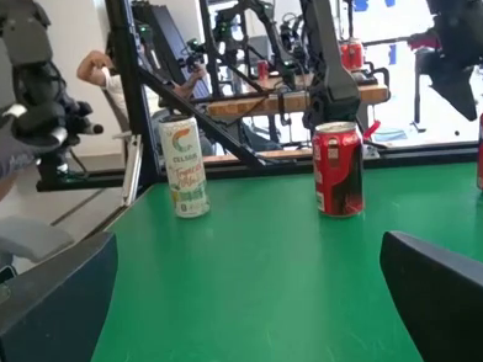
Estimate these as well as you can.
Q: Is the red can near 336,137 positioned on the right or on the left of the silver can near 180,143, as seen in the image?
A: right
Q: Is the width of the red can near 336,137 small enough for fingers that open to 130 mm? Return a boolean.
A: True
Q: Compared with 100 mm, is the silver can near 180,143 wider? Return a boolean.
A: False
